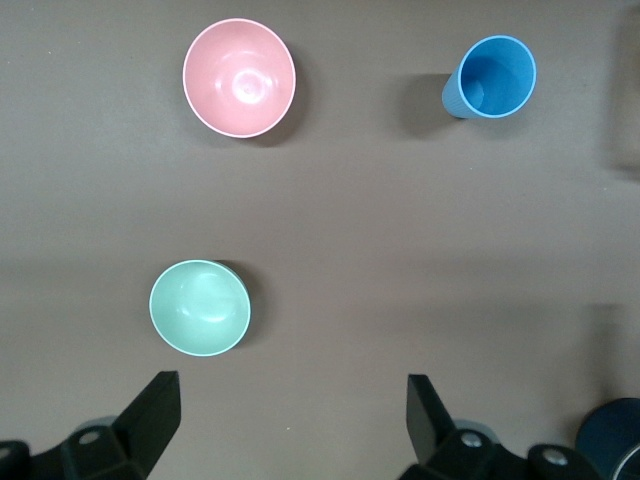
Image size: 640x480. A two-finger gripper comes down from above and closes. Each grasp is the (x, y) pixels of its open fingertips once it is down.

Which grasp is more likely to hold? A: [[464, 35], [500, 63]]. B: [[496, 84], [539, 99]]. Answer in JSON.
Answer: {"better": "B", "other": "slips"}

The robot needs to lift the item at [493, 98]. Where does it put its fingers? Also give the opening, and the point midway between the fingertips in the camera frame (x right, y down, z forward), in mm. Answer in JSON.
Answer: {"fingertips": [[465, 44], [470, 126]], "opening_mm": 90, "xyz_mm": [167, -179, 441]}

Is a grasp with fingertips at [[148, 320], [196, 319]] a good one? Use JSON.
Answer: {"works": true}

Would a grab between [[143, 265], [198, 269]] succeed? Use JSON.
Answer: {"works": false, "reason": "slips"}

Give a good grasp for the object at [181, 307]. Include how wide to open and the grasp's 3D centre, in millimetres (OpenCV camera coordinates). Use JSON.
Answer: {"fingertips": [[145, 316], [199, 317]], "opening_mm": 78, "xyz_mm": [-214, 107, 551]}

